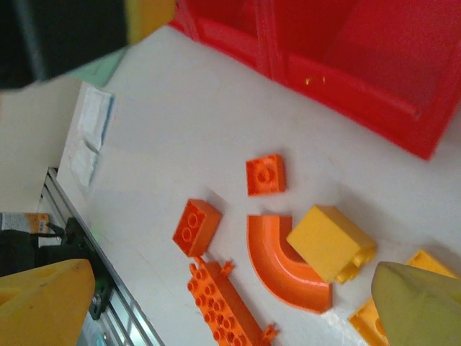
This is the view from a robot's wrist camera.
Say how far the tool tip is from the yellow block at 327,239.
Approximately 99 mm.
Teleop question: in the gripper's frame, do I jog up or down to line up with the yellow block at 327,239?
Down.
